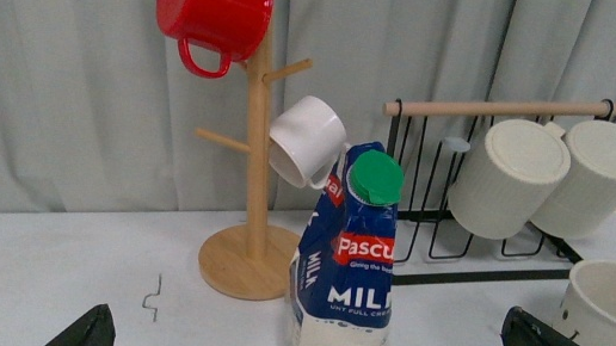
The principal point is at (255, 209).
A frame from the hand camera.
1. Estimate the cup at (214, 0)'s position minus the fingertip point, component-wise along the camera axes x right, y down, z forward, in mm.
(-39, -172, 240)
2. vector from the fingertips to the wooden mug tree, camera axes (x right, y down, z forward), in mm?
(-19, 32, 419)
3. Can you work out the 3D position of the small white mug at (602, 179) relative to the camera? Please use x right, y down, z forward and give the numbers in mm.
(309, -27, 421)
